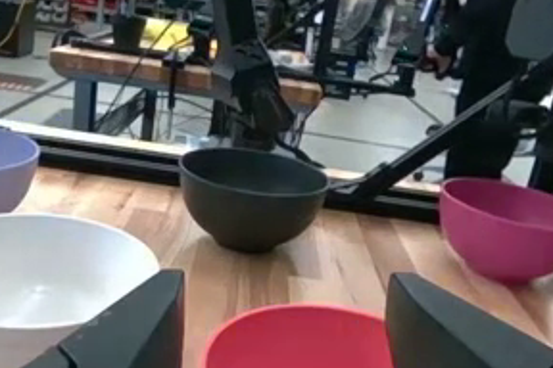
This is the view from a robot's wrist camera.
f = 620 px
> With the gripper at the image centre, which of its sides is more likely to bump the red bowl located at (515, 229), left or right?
Right.
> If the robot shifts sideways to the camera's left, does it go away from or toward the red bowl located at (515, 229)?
Away from.
